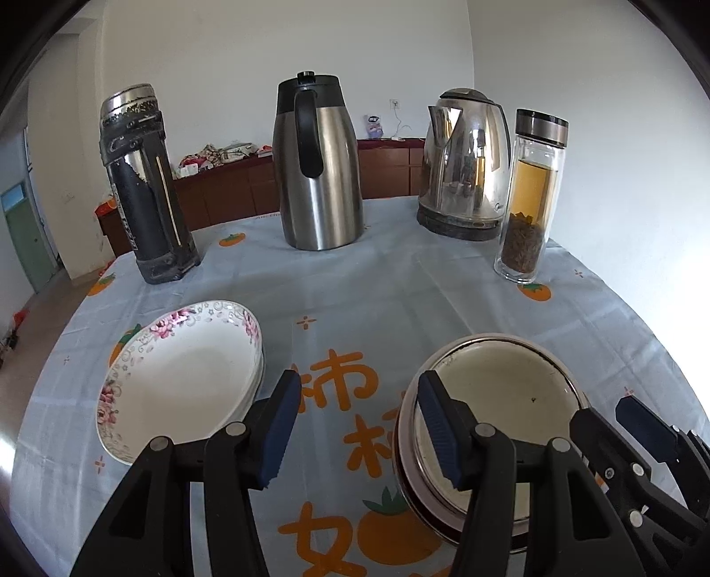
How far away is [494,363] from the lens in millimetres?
136

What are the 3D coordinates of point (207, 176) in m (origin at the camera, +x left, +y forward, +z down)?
(1.137, 1.667, -0.976)

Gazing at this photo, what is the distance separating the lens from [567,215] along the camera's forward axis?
1325 mm

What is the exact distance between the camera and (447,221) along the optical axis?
407 millimetres

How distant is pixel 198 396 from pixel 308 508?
13.6 centimetres

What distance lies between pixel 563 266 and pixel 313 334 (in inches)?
15.49

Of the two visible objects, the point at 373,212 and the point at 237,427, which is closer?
the point at 237,427

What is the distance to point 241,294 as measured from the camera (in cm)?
32.4

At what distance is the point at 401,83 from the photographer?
1747 mm

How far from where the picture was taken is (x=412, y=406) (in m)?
0.124

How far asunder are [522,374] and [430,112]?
37.5 centimetres

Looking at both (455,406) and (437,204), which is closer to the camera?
(455,406)

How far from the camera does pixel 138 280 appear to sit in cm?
38.5

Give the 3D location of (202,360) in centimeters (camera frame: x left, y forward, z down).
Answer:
(14.9, 22.8, 5.3)

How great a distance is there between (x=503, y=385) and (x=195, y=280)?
0.408 meters

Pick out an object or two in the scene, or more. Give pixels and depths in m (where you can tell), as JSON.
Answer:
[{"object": "black thermos", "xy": [147, 190], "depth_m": 0.280}, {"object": "electric kettle", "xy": [466, 164], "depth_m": 0.357}, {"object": "cream enamel bowl", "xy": [501, 391], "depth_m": 0.133}, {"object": "pale blue tablecloth", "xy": [355, 284], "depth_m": 0.325}, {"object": "glass tea bottle", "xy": [530, 199]}, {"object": "steel carafe", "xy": [317, 164], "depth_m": 0.286}]

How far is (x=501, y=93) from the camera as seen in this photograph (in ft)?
4.879

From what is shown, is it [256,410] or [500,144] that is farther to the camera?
[500,144]
